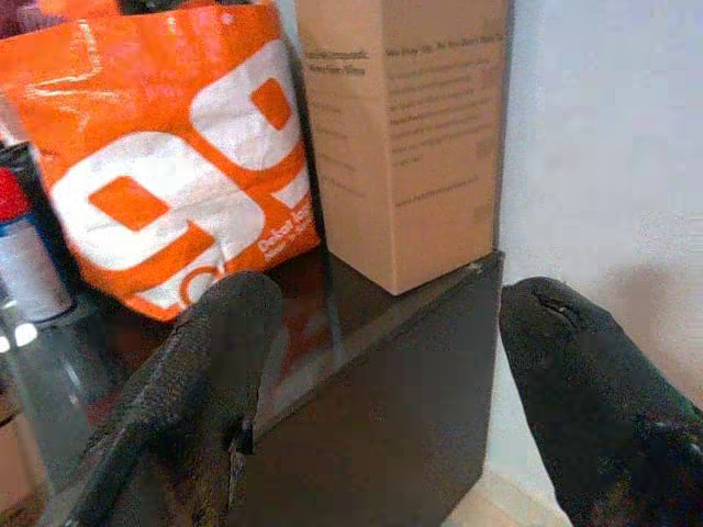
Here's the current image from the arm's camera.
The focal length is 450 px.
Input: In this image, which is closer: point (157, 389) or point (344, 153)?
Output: Point (157, 389).
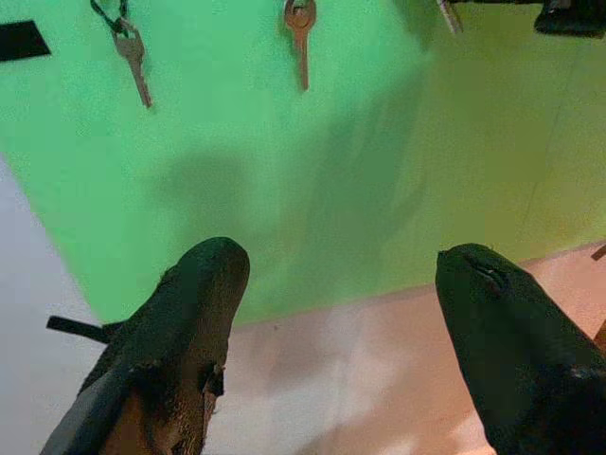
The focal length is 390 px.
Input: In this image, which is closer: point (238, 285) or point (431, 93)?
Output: Point (238, 285).
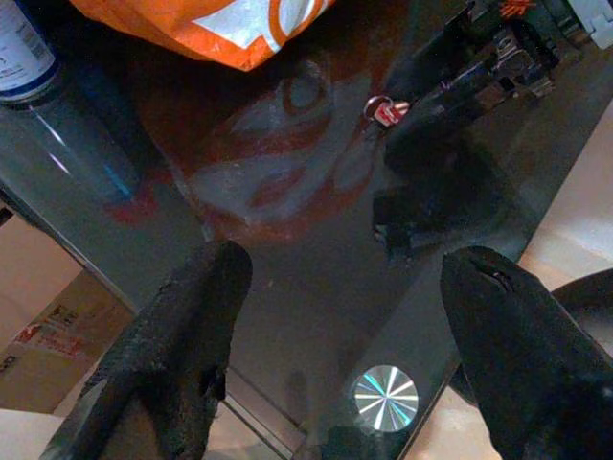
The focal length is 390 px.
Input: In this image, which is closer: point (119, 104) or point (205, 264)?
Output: Point (205, 264).
